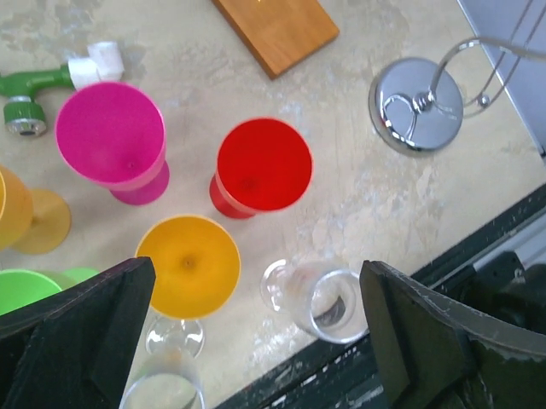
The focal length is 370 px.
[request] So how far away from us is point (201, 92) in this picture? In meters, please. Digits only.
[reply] 0.480
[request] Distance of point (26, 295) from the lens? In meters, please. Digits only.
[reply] 0.274
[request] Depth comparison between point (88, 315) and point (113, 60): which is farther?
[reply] point (113, 60)
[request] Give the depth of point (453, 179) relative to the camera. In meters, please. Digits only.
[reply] 0.549
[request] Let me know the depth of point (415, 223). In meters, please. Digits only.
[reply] 0.525
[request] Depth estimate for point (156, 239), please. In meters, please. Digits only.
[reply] 0.305
